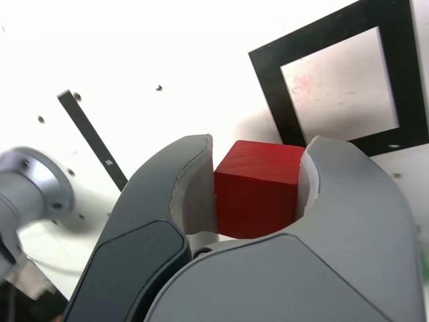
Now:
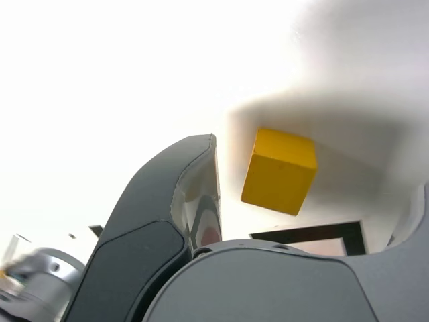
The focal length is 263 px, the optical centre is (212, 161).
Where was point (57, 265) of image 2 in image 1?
[25, 161]
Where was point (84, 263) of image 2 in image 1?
[60, 164]
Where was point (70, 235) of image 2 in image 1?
[38, 117]
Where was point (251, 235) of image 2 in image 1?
[249, 55]
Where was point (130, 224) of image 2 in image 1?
on the gripper
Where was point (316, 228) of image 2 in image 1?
[339, 14]
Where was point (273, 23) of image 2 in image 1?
out of view
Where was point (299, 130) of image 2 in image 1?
out of view
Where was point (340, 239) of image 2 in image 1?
[376, 28]
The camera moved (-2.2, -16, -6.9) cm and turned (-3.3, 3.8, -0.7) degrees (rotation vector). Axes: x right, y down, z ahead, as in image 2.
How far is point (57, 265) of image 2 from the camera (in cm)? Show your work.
Same point in image 1: (25, 161)
Lens distortion: small
Corrected for the turn = (25, 161) rotated by (3.3, -3.8, 0.7) degrees = (-3, 143)
Parallax in y = 143 - 265 = -122 px
Pixels from centre = 143 - 161 = -18 px
Depth = (focal length · move down - pixels from centre · move ahead) / parallax = (263 · (-16) - (-18) · (-6.9)) / (-122) = (-4208 - 124.2) / (-122) = -4332.2 / (-122) = 35.5 cm
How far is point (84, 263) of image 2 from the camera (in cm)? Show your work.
Same point in image 1: (60, 164)
Lens distortion: small
Corrected for the turn = (60, 164) rotated by (3.3, -3.8, 0.7) degrees = (36, 147)
Parallax in y = 147 - 263 = -116 px
Pixels from centre = 147 - 161 = -14 px
Depth = (focal length · move down - pixels from centre · move ahead) / parallax = (263 · (-16) - (-14) · (-6.9)) / (-116) = (-4208 - 96.6) / (-116) = -4304.6 / (-116) = 37.1 cm
